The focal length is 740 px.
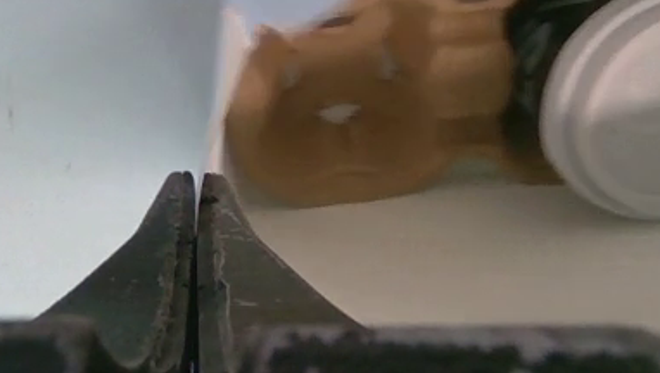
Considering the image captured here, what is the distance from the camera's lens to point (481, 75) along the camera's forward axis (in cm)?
33.2

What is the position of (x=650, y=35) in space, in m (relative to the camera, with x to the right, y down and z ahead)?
(0.111, -0.054, 0.277)

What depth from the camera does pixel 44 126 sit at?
15.01 inches

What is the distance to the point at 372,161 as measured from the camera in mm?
359

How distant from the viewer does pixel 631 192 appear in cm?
30.1

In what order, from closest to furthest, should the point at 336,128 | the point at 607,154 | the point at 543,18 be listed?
the point at 607,154, the point at 543,18, the point at 336,128

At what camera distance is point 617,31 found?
0.924ft

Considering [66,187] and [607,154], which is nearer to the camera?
[607,154]

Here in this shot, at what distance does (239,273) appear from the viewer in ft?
0.309

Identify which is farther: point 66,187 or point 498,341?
point 66,187

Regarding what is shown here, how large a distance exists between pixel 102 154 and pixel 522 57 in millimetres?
214

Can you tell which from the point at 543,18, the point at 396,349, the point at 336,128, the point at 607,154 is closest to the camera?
the point at 396,349

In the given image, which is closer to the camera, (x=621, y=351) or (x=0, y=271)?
(x=621, y=351)

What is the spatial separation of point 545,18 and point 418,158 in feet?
0.272

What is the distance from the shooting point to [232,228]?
0.112m

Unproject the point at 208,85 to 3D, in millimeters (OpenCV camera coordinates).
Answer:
(-67, -55, 399)

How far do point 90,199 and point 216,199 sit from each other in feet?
0.914

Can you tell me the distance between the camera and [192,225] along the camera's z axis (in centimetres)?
11.3

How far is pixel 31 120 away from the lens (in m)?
0.380

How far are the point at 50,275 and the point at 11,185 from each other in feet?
0.171

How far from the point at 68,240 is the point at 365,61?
7.07 inches

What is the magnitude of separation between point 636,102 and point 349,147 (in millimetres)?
124

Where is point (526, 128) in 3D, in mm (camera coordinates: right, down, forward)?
(80, -25, 328)
